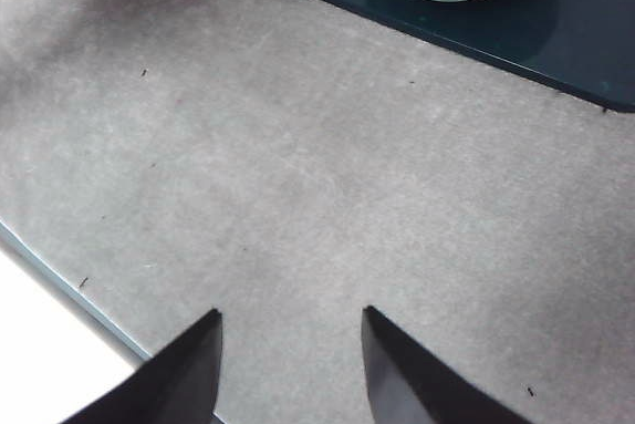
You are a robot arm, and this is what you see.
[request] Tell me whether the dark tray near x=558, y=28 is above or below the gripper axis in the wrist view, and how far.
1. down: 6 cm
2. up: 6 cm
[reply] 2
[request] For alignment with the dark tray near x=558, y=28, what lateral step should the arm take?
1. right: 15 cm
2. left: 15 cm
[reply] 1
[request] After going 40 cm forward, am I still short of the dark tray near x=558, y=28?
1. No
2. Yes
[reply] 1
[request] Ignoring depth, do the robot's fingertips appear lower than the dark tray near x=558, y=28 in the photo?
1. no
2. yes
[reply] 2
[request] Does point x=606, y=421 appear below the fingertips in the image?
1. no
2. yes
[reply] 2
